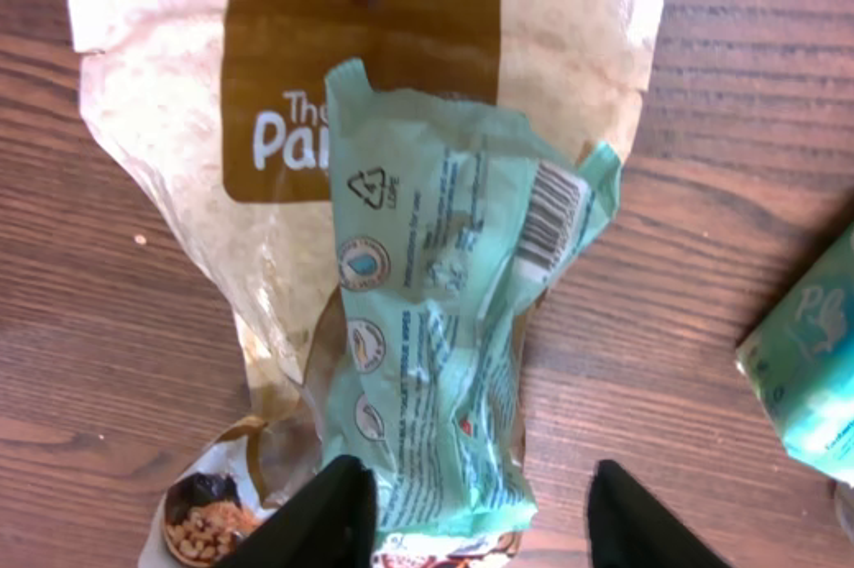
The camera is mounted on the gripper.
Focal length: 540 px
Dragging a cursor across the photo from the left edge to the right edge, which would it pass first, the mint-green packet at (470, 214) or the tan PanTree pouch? the tan PanTree pouch
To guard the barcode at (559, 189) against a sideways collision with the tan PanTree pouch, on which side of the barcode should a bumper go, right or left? left
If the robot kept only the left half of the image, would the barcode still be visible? no
